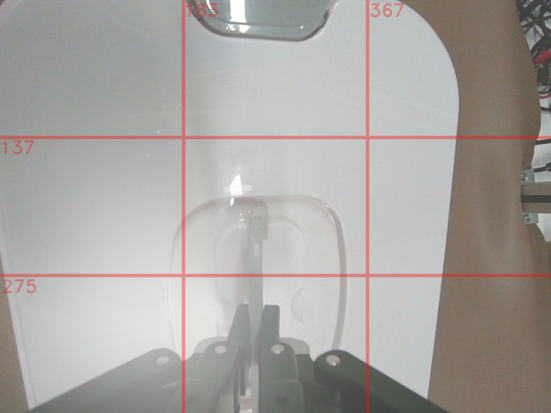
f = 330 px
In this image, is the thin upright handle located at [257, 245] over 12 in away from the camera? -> No.
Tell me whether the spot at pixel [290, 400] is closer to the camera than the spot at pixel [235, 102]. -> Yes.
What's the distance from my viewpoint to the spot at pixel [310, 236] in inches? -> Approx. 8.1 in.
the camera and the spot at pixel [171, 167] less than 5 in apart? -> No.
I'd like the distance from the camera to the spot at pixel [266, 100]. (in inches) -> Approx. 7.3 in.
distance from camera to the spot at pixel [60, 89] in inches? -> Approx. 5.9 in.
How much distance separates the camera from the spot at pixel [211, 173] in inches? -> Approx. 7.3 in.
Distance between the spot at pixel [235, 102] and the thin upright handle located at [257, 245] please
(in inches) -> Approx. 3.2 in.
